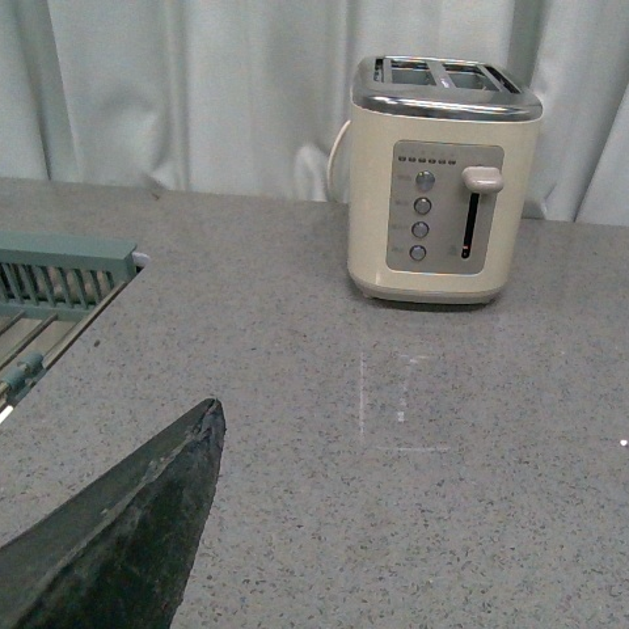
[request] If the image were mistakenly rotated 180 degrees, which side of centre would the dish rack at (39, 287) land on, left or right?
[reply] right
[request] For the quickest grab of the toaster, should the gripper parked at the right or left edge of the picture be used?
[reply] right
